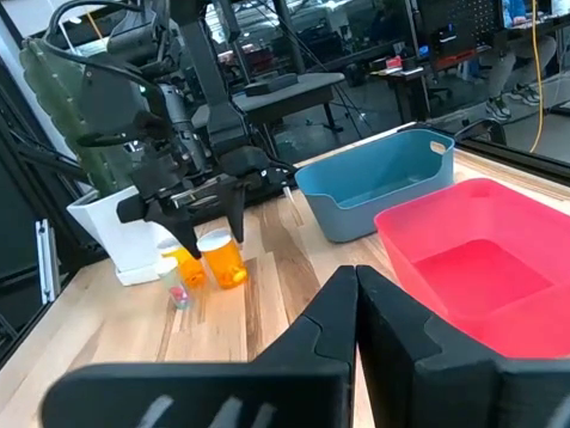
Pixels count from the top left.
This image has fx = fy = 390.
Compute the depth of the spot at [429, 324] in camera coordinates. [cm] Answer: Roughly 6.7 centimetres.
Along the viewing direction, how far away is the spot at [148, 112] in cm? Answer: Roughly 39.8 centimetres.
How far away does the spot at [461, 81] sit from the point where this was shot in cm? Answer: Roughly 339.2 centimetres.
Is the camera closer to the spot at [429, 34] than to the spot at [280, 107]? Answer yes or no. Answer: No.
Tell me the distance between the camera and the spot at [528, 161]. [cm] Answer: Roughly 51.2 centimetres.
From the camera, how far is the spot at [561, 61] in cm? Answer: Roughly 321.8 centimetres.
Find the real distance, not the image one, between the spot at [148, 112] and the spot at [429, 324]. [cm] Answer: Roughly 38.7 centimetres.
